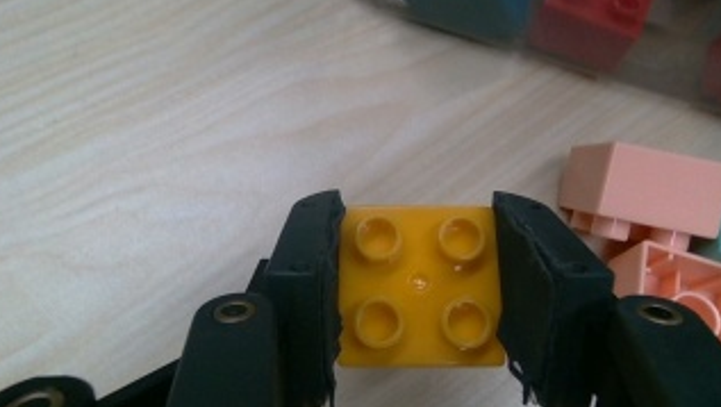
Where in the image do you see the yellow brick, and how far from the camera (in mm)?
[417, 292], 96 mm

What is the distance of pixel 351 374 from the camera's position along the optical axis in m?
0.135

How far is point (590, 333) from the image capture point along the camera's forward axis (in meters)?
0.073

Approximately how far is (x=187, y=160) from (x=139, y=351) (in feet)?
0.195

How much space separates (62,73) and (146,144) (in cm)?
4.3

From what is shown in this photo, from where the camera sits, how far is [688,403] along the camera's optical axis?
52 mm

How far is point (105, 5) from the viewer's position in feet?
0.603

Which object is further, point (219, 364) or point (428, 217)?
point (428, 217)

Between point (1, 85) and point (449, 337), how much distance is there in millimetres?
172

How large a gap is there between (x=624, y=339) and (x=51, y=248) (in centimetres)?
15.2

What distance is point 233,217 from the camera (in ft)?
0.501

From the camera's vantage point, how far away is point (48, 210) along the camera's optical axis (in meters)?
0.153

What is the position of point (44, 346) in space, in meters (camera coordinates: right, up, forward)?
(-0.087, -0.040, 0.138)

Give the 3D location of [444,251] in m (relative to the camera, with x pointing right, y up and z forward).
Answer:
(0.016, -0.009, 0.096)

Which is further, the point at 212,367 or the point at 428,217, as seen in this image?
the point at 428,217

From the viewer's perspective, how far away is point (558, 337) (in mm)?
74

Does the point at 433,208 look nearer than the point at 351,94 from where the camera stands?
Yes

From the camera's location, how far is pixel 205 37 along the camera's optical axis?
179 millimetres
